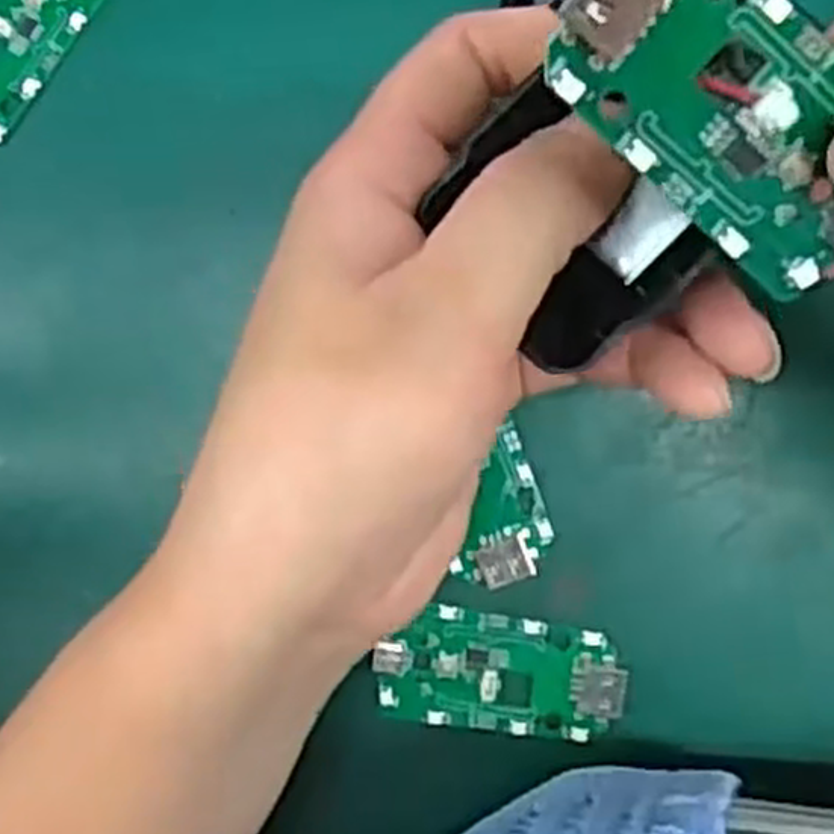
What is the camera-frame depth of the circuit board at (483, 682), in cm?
30.1
